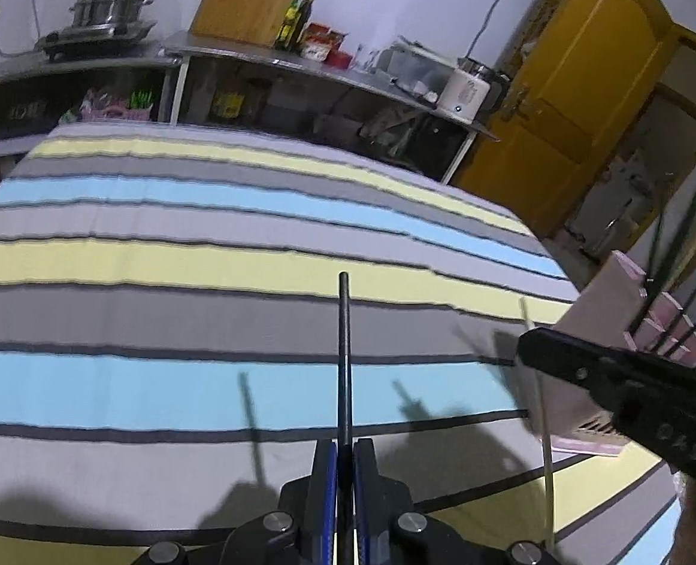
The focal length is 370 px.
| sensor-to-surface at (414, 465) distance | 19.4cm. |
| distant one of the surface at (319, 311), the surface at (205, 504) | The surface at (319, 311). |
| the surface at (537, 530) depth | 18.3cm. |
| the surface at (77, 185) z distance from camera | 27.0cm. |
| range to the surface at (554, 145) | 146.4cm. |
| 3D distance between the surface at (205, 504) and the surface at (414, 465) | 12.1cm. |
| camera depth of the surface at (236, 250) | 27.7cm. |
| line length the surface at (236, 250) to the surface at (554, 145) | 171.5cm. |
